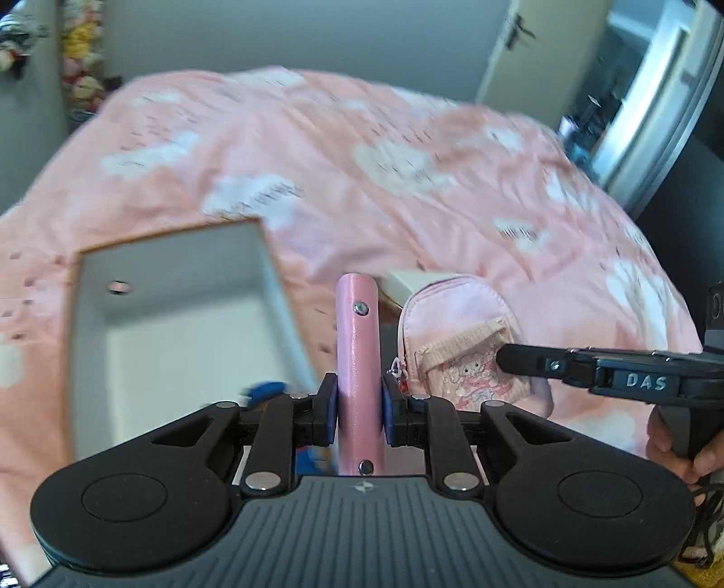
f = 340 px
the open white box at (181, 326) or the pink notebook at (359, 362) nearer to camera
The pink notebook.
From where the camera sits, does the spot at (604, 323) lie nearer than the spot at (104, 248)? Yes or no?
No.
Give the depth of the spot at (372, 412) relative to the camera. Answer in millimetres. A rough figure will do.
128 millimetres.
What's farther from the viewpoint: the spot at (141, 369) or the spot at (639, 263)?
The spot at (639, 263).
